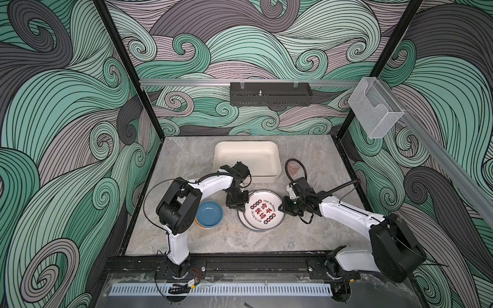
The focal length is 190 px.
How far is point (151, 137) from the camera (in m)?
1.18
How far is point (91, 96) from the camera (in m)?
0.70
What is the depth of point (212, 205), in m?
0.83
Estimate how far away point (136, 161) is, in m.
0.99
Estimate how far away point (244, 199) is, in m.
0.80
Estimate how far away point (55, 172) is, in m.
0.56
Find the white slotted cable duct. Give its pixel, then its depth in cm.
(259, 289), 71.0 cm
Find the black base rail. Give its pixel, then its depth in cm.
(121, 266), 76.2 cm
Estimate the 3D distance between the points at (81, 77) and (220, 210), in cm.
71.8
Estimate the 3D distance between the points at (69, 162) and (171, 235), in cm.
42.4
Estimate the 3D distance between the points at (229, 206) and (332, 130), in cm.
89.3
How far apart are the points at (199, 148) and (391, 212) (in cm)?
105.9
